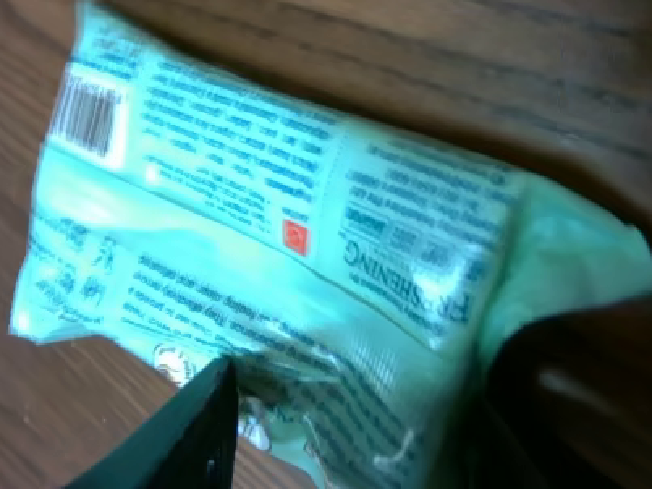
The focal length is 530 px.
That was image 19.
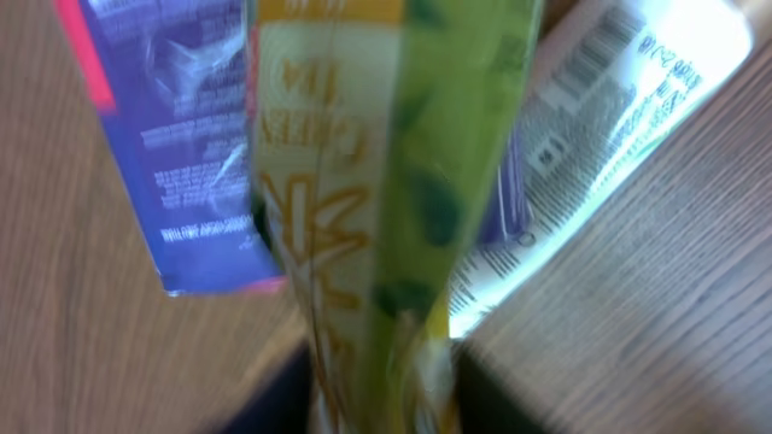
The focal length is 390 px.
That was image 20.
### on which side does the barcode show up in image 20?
Right

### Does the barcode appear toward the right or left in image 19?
Left

